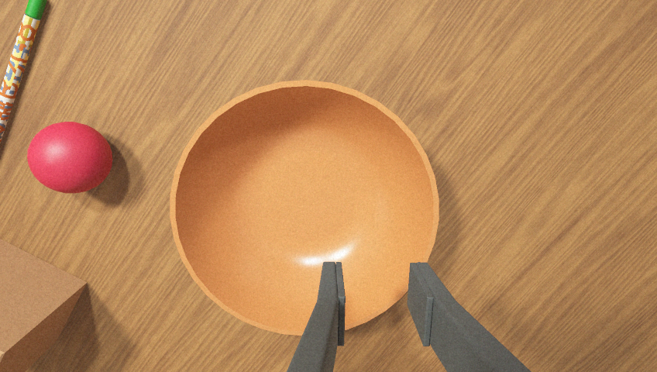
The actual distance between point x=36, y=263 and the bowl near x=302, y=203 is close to 0.186 m.
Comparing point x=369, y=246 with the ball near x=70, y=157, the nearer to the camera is the ball near x=70, y=157.
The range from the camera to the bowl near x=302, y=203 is 0.264 m.
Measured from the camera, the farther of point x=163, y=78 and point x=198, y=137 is point x=163, y=78.
